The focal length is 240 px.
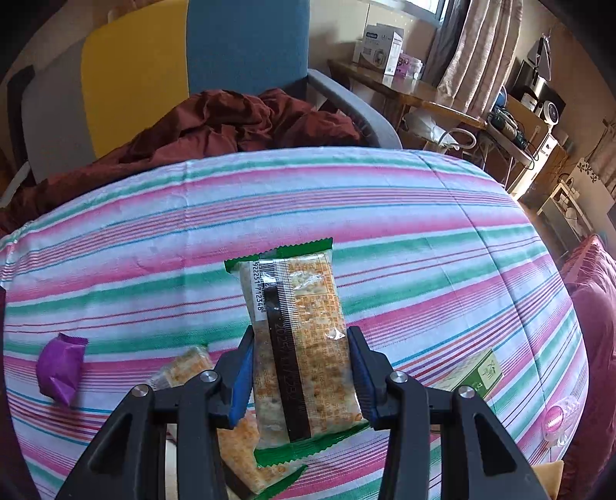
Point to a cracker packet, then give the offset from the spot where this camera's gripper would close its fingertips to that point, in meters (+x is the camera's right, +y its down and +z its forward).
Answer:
(300, 339), offset (-0.002, -0.005, -0.025)

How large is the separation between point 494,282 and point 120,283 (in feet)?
1.219

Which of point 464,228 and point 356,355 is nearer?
point 356,355

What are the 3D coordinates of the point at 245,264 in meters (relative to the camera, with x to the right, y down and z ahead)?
(-0.029, -0.002, 0.118)

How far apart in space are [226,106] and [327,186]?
0.281m

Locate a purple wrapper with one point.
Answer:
(62, 365)

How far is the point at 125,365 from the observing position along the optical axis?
12.6 centimetres

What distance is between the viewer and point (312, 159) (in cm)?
26.3

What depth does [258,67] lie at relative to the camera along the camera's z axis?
0.506 metres

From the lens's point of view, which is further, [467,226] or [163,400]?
[467,226]

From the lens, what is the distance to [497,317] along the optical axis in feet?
0.582

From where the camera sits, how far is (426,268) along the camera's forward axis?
19.7 centimetres

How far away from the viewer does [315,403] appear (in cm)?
9.2

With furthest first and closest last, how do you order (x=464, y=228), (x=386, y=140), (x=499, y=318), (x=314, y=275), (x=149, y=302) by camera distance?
(x=386, y=140), (x=464, y=228), (x=499, y=318), (x=149, y=302), (x=314, y=275)

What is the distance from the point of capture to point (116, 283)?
157 mm

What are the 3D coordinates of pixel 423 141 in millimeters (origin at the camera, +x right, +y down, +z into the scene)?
(411, -434, 647)

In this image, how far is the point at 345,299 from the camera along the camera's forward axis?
17.4 cm

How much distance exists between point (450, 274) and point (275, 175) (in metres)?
0.206

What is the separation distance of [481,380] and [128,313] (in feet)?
0.874
